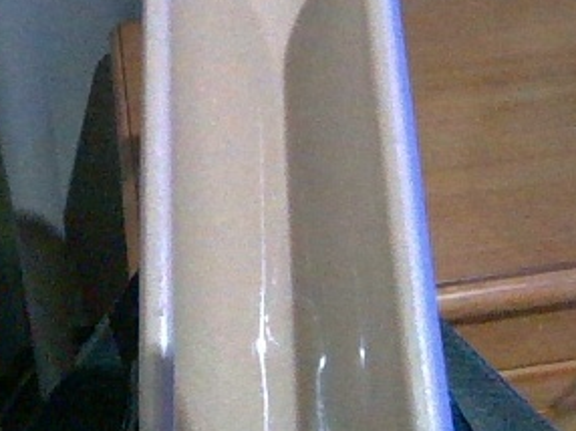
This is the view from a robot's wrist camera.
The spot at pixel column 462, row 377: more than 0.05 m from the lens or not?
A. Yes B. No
A
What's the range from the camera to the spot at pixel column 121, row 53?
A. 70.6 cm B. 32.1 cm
A
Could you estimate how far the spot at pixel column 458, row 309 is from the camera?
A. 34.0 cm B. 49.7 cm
B
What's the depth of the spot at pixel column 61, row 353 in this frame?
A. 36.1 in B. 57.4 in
A
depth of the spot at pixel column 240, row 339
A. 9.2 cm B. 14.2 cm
A
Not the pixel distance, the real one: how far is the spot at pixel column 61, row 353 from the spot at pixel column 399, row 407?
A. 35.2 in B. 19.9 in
A
